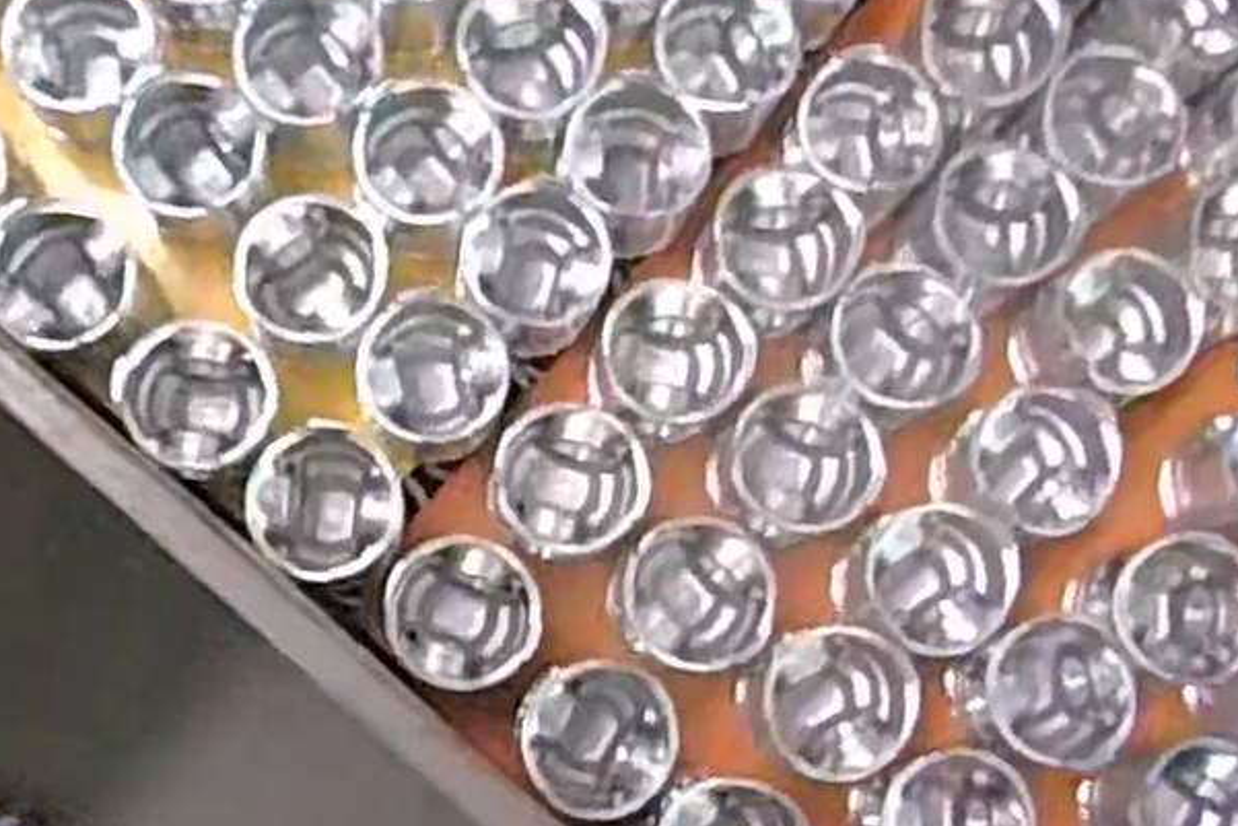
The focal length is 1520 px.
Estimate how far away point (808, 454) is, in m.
0.91
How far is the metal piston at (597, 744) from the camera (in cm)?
90.8
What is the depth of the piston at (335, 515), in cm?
91.5
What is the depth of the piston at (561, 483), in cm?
92.2
